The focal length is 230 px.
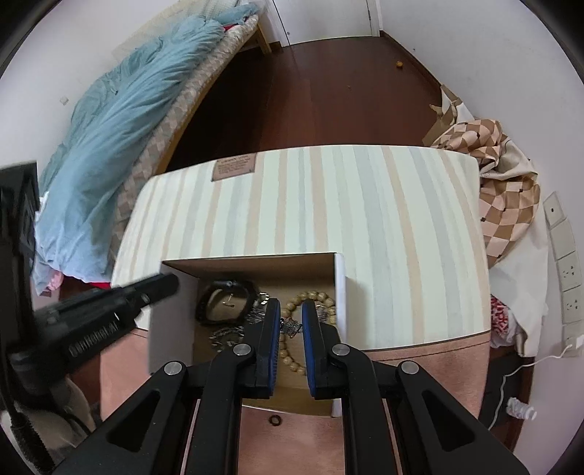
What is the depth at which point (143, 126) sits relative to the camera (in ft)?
1.347

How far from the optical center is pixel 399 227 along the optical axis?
0.223m

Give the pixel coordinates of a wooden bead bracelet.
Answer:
(310, 295)

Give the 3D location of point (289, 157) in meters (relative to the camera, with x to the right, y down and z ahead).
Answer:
(-0.001, -0.126, 0.296)

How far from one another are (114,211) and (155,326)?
1.177 feet

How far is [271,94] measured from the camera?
1.129 meters

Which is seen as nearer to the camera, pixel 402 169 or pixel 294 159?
pixel 402 169

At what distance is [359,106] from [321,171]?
3.051 feet

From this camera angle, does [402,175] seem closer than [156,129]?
Yes

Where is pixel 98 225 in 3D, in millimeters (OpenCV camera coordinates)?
(-386, -46, 329)

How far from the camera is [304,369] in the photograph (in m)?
0.193

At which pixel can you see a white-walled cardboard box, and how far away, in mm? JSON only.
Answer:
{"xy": [340, 292], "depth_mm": 148}

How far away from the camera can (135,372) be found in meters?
0.243

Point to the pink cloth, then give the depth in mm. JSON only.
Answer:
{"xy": [453, 371], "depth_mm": 155}

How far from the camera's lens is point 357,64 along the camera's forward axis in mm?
1088

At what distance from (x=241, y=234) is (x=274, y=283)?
0.078 m

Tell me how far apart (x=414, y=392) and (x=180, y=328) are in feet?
0.778

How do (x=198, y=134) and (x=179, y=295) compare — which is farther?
(x=198, y=134)

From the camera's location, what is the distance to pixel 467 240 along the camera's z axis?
195 mm

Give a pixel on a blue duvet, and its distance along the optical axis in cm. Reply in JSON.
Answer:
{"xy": [127, 128], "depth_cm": 37.2}

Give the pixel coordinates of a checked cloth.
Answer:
(503, 164)

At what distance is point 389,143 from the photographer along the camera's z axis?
801 mm

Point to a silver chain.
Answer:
(226,334)
